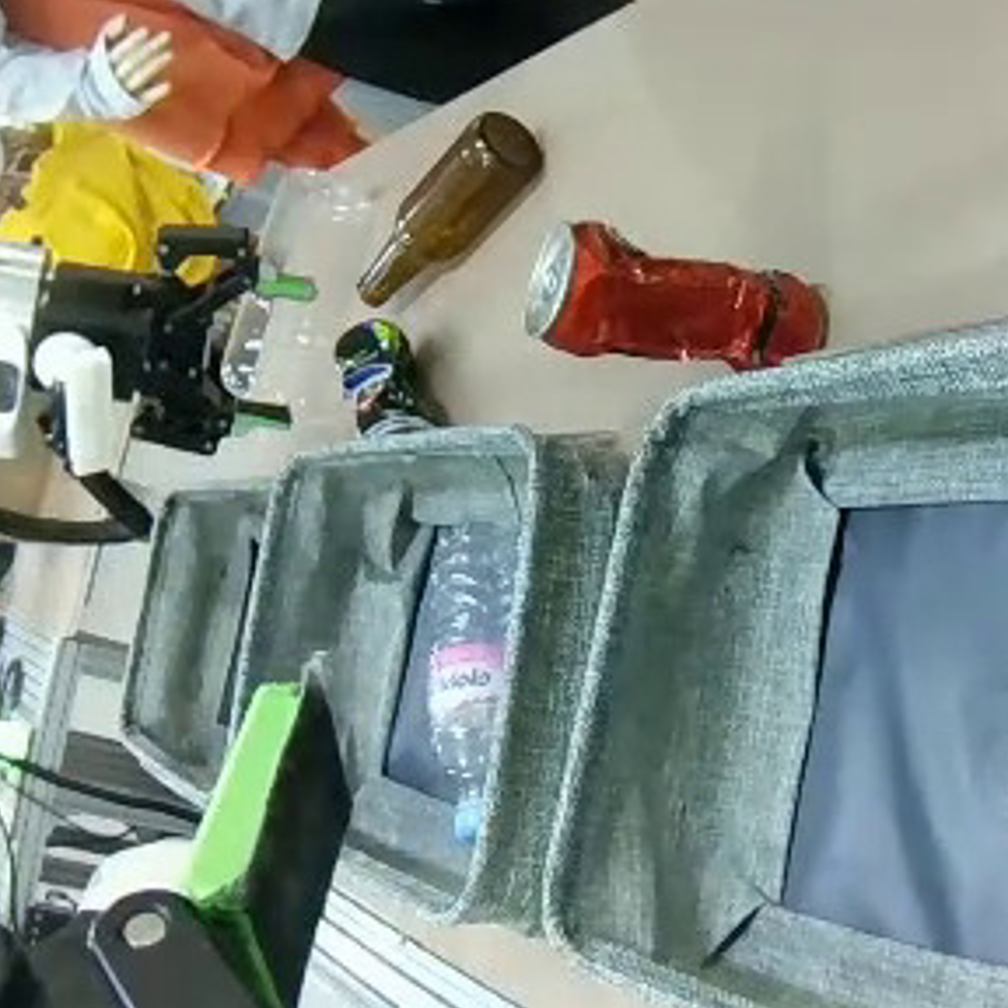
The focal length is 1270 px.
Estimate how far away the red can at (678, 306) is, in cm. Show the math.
Actual span ≈ 4.4 cm
Endpoints: (664, 360), (692, 259)
Span in the image = √((692 - 664)² + (360 - 259)²) = 105 px
Depth = focal length · actual span / span in the image = 1270 · 4.4 / 105 = 53.2 cm
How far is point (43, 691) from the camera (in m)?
2.246
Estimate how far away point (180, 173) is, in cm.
248.5
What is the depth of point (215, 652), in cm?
100.5
